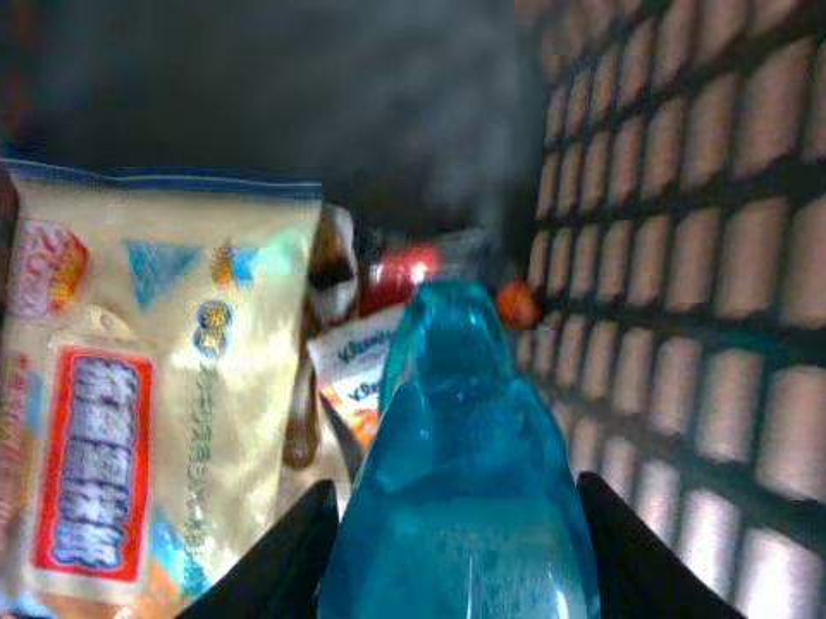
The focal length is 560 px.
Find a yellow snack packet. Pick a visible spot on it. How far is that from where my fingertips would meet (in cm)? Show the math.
Where the fingertips would meet: pixel (456, 508), depth ≈ 9.5 cm
Yellow snack packet: pixel (135, 379), depth ≈ 20.8 cm
Ahead = object depth - fingertip depth = 20.8 - 9.5 = 11.3 cm
Right of the fingertips ≈ -12.2 cm
Down from the fingertips ≈ -0.8 cm
Distance = √(ahead² + right² + down²) = √(11.3² + (-12.2)² + (-0.8)²) = 16.6 cm
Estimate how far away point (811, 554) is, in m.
0.109
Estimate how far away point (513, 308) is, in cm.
24.5
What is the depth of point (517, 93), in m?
0.278
